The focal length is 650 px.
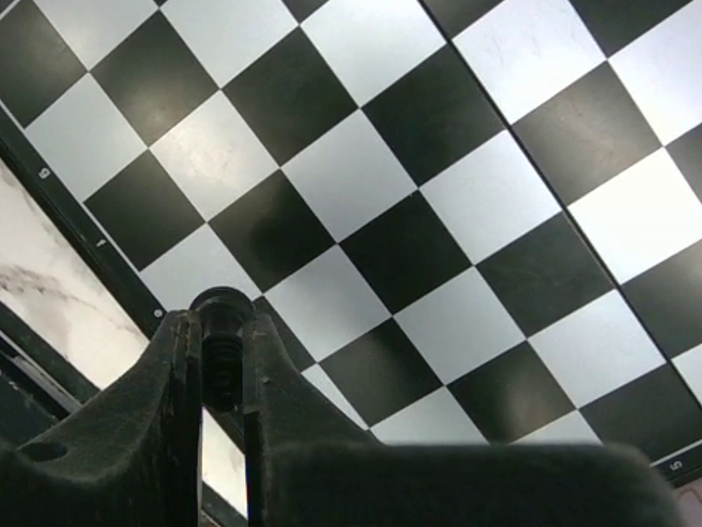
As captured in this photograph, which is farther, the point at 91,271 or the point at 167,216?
the point at 91,271

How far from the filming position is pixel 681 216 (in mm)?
212

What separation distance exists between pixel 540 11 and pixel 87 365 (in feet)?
0.67

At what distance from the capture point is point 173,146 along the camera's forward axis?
206 millimetres

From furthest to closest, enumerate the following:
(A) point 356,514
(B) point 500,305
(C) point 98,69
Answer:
(B) point 500,305, (C) point 98,69, (A) point 356,514

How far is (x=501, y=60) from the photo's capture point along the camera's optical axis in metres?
0.20

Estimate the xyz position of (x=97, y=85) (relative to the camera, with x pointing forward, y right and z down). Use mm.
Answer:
(200, -83, -58)

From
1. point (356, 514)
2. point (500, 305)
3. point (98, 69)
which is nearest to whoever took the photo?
point (356, 514)

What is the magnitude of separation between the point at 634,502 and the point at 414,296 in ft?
0.61

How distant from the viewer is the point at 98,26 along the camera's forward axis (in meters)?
0.19

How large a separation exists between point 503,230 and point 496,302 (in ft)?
0.08

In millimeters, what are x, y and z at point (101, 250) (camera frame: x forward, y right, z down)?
(218, -88, -4)

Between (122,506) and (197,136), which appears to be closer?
(122,506)

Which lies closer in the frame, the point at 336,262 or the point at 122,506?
the point at 122,506

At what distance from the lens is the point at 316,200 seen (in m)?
0.21

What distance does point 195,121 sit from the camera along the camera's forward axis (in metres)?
0.20

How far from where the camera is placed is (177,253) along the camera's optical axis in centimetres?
21.8

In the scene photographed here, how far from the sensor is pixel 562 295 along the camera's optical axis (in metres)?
0.22

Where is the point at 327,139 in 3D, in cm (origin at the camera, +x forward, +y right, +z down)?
(20.5, -0.8, -3.9)

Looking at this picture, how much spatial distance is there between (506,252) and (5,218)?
7.19 inches

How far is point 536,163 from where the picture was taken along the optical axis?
207mm

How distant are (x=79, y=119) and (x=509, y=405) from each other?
176 mm

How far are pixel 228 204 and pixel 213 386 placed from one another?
0.325ft
